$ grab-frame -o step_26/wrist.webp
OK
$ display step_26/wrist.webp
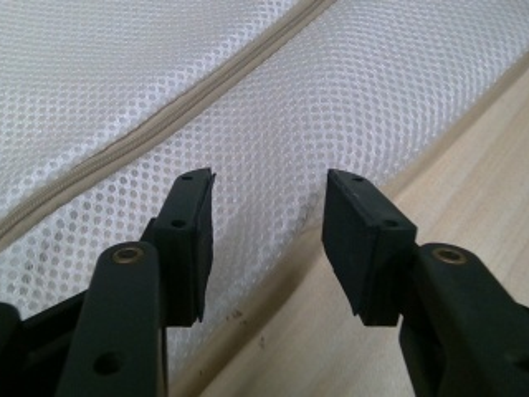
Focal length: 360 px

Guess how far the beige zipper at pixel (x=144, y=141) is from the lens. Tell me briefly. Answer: Around 13.0 cm.
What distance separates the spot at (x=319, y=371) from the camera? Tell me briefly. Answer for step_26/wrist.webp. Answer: Close to 11.0 cm.
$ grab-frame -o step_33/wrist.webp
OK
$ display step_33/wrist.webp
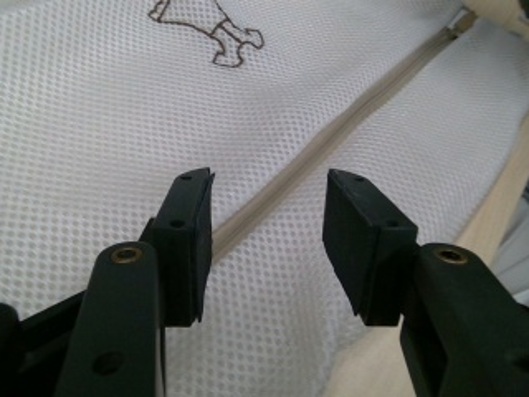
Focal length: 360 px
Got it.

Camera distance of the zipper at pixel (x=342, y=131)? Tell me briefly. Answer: 22.2 cm.
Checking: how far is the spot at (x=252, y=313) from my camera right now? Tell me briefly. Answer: Somewhere near 15.6 cm.
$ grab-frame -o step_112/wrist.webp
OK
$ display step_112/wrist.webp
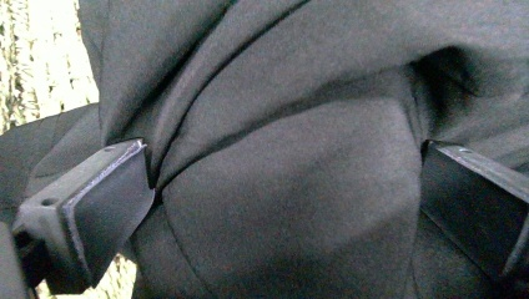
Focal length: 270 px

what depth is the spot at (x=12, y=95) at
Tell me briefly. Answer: About 13.1 cm.
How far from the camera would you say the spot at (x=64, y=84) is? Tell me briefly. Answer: About 13.5 cm.
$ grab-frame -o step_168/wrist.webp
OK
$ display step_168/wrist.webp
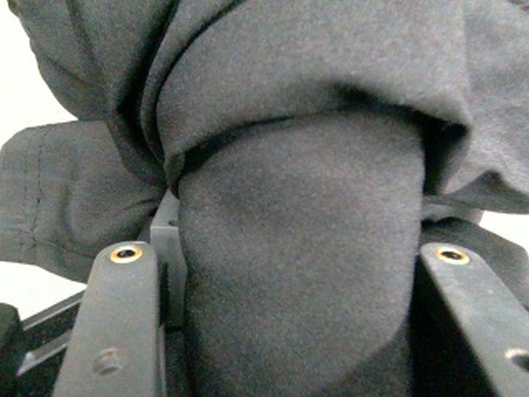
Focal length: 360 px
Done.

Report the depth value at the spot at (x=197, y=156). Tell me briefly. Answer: The camera is 7.8 cm from the spot at (x=197, y=156).
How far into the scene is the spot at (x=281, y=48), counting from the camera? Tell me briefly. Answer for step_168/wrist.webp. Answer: Approximately 6.5 cm.
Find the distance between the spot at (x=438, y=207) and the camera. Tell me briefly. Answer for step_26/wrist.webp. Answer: That's 13.6 cm.
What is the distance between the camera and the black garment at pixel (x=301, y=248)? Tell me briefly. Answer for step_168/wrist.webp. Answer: Roughly 6.8 cm from the viewpoint.
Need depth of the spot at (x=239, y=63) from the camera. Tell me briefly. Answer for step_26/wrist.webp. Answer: 15.2 cm, roughly.
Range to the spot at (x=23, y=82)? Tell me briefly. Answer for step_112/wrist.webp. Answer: 13.3 cm, roughly.
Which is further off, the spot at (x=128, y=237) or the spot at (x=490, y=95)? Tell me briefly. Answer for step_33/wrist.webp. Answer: It would be the spot at (x=490, y=95).
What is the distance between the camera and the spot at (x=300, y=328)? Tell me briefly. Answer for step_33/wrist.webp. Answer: The spot at (x=300, y=328) sits about 15.8 cm away.
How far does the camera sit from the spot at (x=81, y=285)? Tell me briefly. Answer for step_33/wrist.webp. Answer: I'd estimate 14.4 cm.
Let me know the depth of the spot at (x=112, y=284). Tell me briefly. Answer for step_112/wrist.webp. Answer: 12.5 cm or so.
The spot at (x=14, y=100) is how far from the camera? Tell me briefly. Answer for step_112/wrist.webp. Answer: 13.1 cm, roughly.
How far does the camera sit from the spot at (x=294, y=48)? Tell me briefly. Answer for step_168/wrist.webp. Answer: It's 6.5 cm away.
